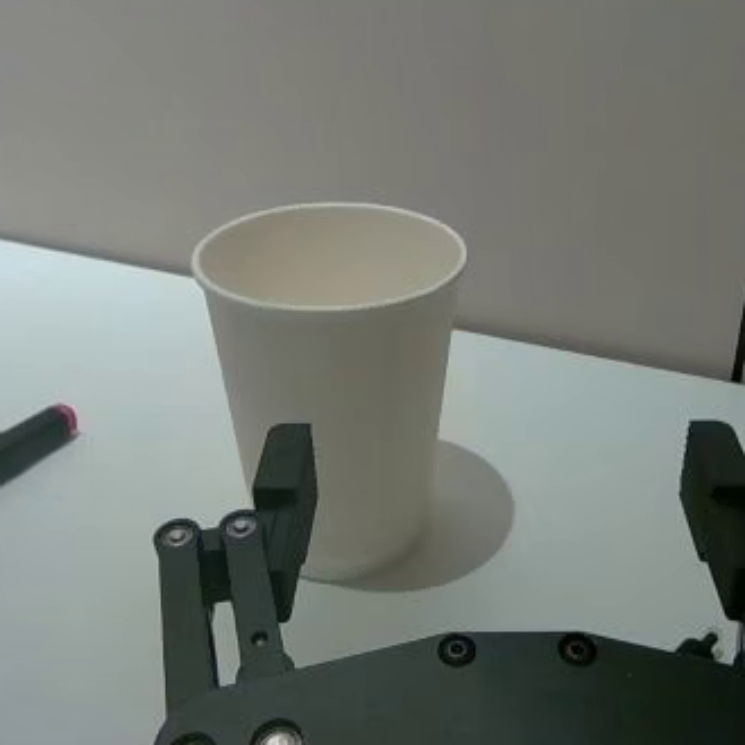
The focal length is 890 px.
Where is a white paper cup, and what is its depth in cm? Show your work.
Pixel: (365, 270)
Edges: (315, 205), (402, 552)
Span in pixels = √((402 - 315)² + (552 - 205)²) = 358 px
Physical span ≈ 13.0 cm
Distance = focal length · physical span / span in pixels = 890 · 13.0 / 358 = 32.3 cm
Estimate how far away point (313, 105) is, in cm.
46.8
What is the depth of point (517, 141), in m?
0.43
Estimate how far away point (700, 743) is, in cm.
10.3
